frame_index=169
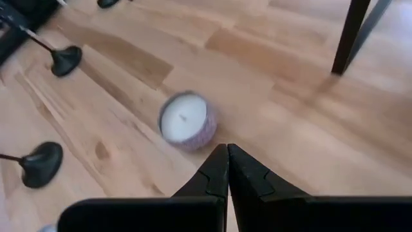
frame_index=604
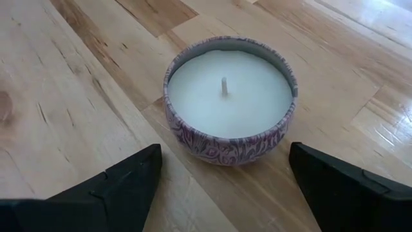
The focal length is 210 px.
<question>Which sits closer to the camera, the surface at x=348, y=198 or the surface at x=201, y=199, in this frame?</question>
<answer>surface at x=348, y=198</answer>
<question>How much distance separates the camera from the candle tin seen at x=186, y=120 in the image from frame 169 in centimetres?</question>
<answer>21.1</answer>
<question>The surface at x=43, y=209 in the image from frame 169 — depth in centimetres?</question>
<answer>27.5</answer>
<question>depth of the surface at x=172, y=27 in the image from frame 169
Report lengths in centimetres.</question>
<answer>32.4</answer>
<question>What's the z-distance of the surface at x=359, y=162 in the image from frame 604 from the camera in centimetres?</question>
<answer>10.2</answer>
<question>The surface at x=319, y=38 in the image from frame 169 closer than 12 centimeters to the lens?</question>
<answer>no</answer>
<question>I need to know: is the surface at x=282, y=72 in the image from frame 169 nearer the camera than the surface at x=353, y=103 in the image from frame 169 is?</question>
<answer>no</answer>
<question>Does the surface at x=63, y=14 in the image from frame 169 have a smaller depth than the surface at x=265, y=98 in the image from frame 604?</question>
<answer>no</answer>
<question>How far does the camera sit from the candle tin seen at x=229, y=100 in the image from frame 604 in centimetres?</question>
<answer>8.8</answer>
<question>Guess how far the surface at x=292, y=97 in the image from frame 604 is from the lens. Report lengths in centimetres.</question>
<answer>8.8</answer>
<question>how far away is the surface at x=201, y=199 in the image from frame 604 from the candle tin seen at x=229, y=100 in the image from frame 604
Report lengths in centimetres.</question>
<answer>4.6</answer>
